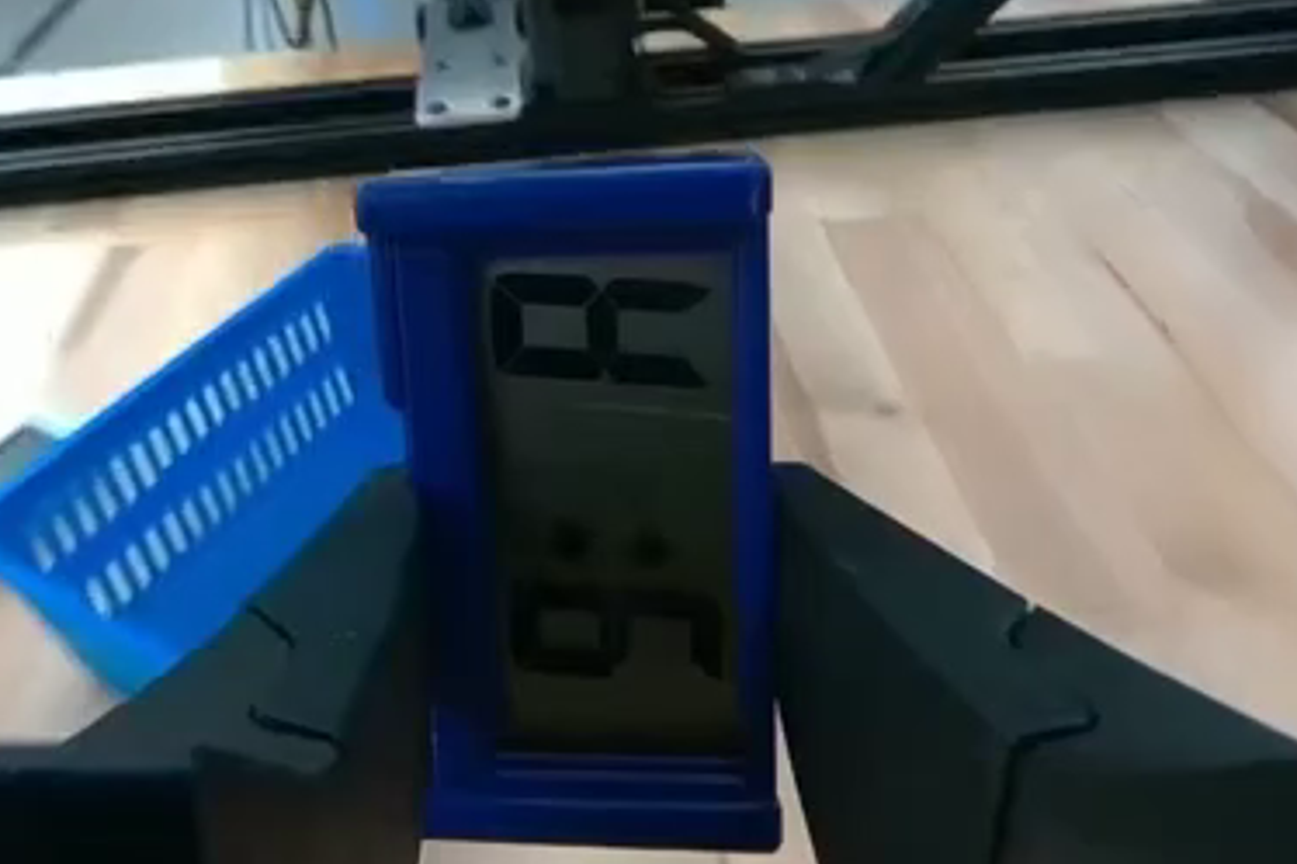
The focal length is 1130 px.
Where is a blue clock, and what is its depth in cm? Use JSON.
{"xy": [570, 279], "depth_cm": 8.9}
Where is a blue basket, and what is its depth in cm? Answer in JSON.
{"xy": [168, 508], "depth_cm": 31.9}
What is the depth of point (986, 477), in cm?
33.2
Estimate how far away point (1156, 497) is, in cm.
31.7
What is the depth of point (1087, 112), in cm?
52.4
